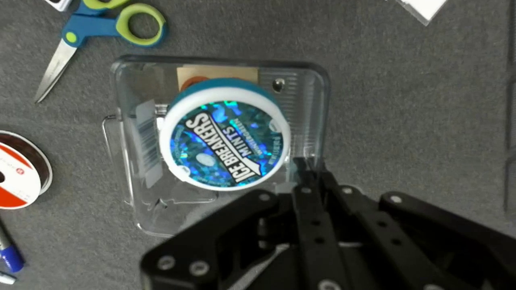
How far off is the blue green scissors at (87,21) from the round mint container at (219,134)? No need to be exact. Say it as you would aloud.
Twenty-three centimetres.
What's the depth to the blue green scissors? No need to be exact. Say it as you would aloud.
Twenty-nine centimetres.
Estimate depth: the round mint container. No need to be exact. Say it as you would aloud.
Sixteen centimetres.
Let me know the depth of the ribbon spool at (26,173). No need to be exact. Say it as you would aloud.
Thirty-five centimetres.
